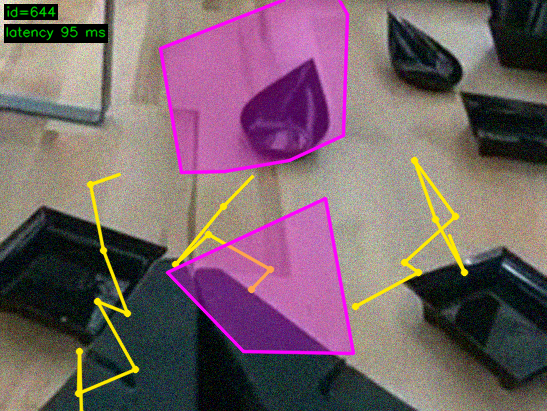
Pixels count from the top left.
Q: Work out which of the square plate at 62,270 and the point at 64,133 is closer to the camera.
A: the square plate at 62,270
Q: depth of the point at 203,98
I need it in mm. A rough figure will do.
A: roughly 508 millimetres
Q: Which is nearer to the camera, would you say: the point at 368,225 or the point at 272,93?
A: the point at 368,225
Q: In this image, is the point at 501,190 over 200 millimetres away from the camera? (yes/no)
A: yes
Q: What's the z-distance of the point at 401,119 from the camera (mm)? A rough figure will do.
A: roughly 522 millimetres
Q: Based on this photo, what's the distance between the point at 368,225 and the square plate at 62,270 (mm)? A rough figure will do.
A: roughly 163 millimetres
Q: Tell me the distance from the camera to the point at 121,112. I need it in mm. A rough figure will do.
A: roughly 470 millimetres
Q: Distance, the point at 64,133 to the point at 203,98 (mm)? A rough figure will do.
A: roughly 107 millimetres
